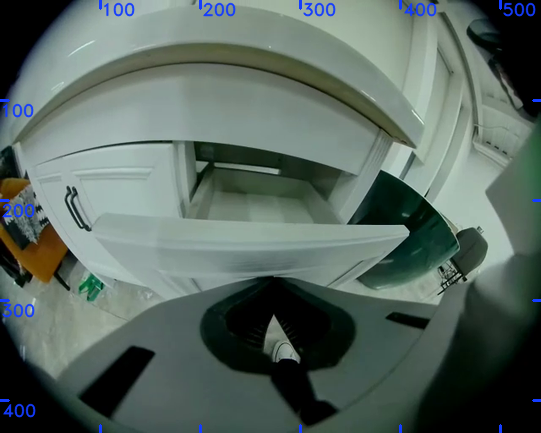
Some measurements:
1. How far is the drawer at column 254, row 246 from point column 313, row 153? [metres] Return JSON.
{"answer_m": 0.151}
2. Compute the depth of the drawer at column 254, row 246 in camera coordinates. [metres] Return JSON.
{"answer_m": 0.077}
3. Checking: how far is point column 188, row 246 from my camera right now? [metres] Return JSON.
{"answer_m": 0.068}
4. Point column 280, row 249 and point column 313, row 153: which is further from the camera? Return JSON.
{"answer": "point column 313, row 153"}
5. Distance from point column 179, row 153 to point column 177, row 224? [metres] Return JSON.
{"answer_m": 0.118}
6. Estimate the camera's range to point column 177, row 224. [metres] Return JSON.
{"answer_m": 0.073}
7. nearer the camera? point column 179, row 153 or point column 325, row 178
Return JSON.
{"answer": "point column 179, row 153"}
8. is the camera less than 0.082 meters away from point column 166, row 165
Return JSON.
{"answer": false}
